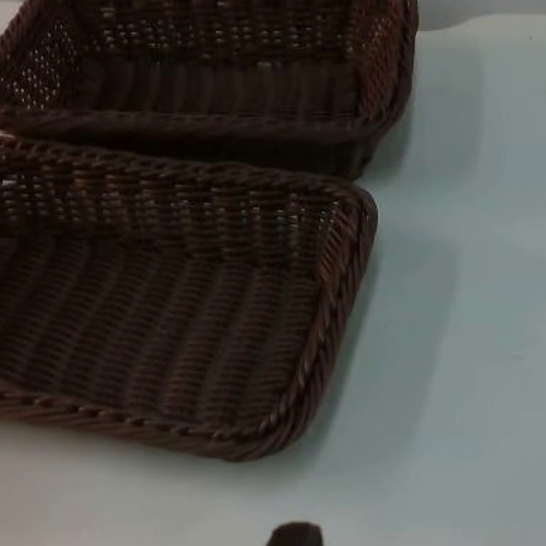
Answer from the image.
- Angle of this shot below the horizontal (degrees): 44
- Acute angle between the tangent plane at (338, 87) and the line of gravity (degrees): 90
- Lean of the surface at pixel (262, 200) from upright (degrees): 17
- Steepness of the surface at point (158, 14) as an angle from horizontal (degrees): 72
